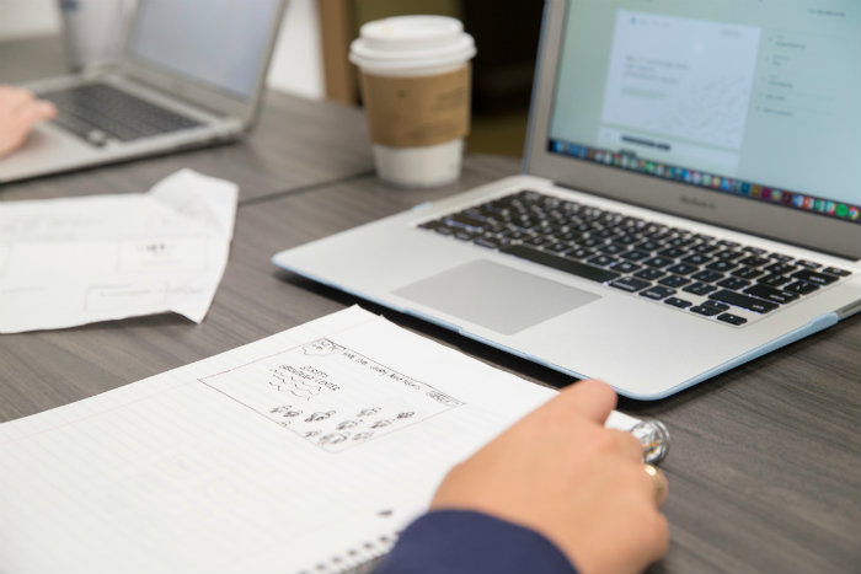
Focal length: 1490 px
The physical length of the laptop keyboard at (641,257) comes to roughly 266 millimetres.
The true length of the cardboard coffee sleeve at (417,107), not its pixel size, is 78 millimetres.
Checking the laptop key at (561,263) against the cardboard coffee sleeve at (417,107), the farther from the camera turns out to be the cardboard coffee sleeve.
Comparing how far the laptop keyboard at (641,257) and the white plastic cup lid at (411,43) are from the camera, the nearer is the laptop keyboard.
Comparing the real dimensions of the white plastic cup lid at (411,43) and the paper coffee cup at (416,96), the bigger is the paper coffee cup.
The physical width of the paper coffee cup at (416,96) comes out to 79 millimetres.
